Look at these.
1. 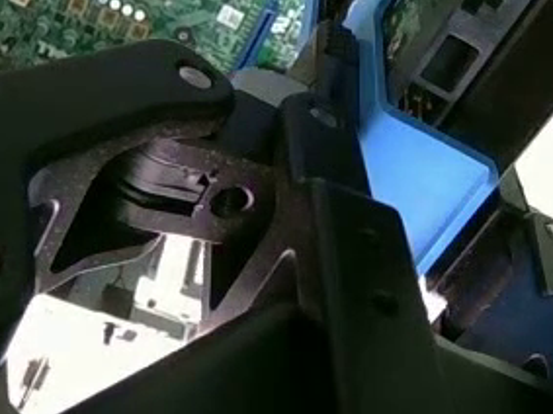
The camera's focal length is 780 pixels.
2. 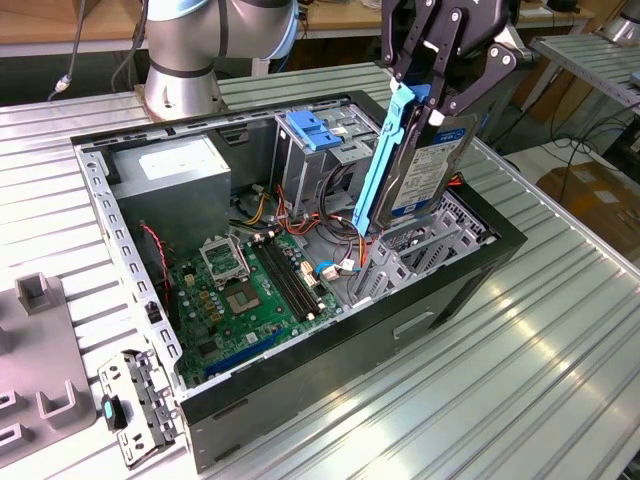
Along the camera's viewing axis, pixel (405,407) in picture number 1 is 7.3 centimeters out.
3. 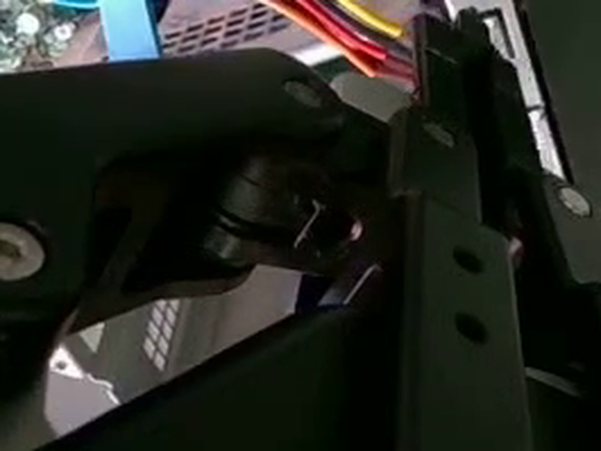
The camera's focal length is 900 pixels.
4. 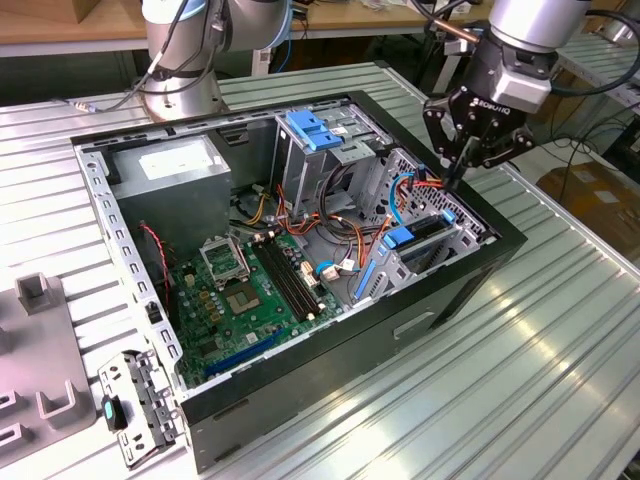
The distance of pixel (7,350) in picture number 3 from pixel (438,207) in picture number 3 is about 4.8 centimeters.
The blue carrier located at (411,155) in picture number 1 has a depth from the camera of 13.0 centimeters.
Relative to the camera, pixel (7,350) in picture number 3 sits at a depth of 7.2 centimeters.
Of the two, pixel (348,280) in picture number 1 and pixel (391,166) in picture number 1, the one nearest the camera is pixel (348,280) in picture number 1.
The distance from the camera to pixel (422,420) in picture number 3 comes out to 7.2 centimeters.
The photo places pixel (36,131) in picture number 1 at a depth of 8.7 centimeters.
